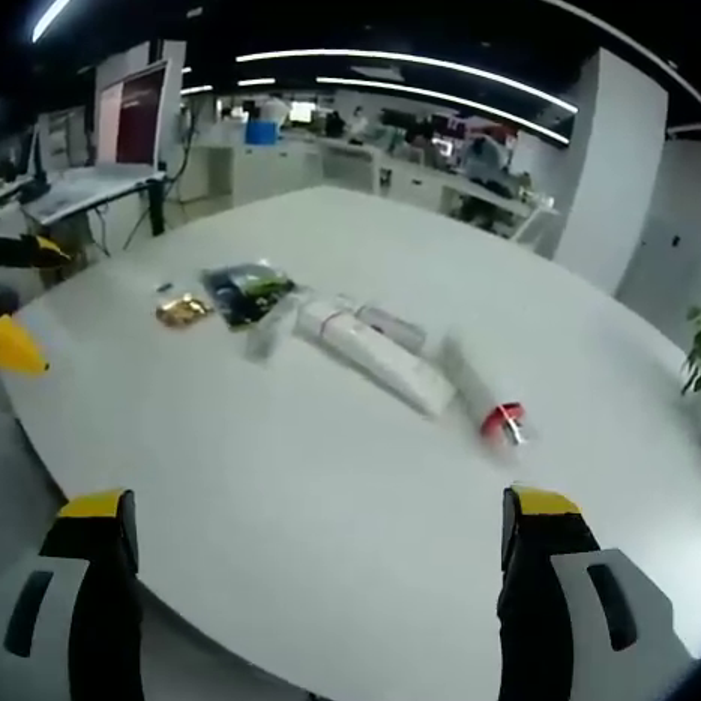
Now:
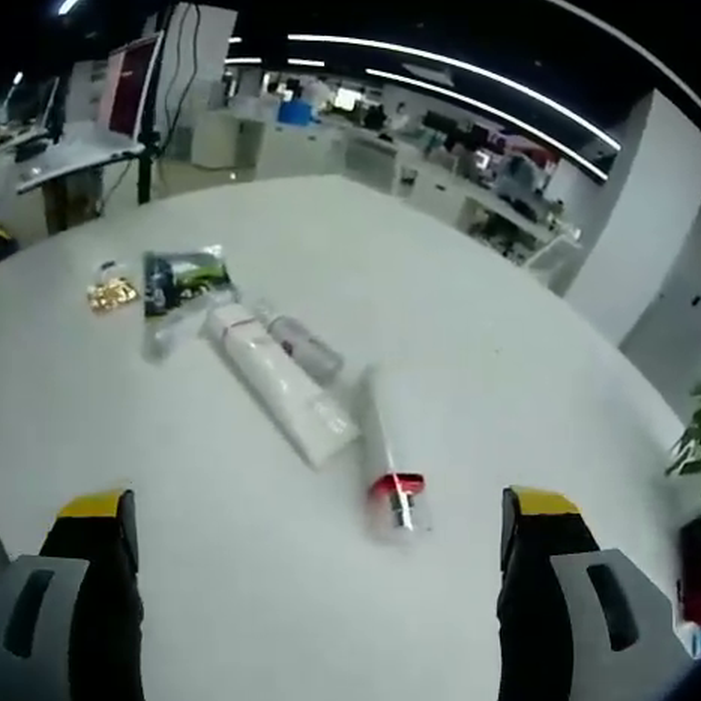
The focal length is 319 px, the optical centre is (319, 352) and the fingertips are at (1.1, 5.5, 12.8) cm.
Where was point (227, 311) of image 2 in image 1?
[315, 308]
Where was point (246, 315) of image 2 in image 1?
[333, 310]
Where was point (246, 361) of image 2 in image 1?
[351, 345]
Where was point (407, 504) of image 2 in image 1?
[515, 426]
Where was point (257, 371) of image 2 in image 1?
[364, 352]
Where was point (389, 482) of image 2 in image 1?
[498, 413]
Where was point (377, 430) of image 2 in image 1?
[475, 380]
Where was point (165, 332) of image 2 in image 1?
[269, 332]
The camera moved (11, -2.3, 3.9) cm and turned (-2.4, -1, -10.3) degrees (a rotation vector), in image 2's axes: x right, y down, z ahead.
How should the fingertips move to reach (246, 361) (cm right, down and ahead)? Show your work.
In image 1: (351, 345)
Lens distortion: small
With the camera's turn undone = (351, 345) rotated by (2.4, 1, 10.3) degrees = (359, 338)
Shift in x = 359 - 246 = 113 px
Pixels from centre = 359 - 319 = 40 px
Depth = (focal length * move right - pixels from centre * move ahead) / shift = (319 * 11 - 40 * 3.9) / 113 = (3509 - 156) / 113 = 3353 / 113 = 29.7 cm
Right of the camera = (x - centre x) * depth / focal length = (246 - 319) * 29.7 / 319 = -6.8 cm
Down from the camera = (y - centre y) * depth / focal length = (361 - 352) * 29.7 / 319 = 0.8 cm
Offset = (right, down, depth) - fingertips = (-6.8, 0.8, 29.7) - (1.1, 5.5, 12.8) = (-7.9, -4.7, 16.9) cm
Would closing now pinch that exact spot? no
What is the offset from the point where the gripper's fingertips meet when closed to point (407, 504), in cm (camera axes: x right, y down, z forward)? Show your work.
In image 1: (515, 426)
Lens distortion: too large to triangulate
Estimated depth: about 21.1 cm
Right of the camera: about 6.5 cm
Down from the camera: about 11.3 cm
Offset = (right, down, depth) - fingertips = (6.5, 11.3, 21.1) - (1.1, 5.5, 12.8) = (5.4, 5.8, 8.3) cm
Would closing now pinch that exact spot? no
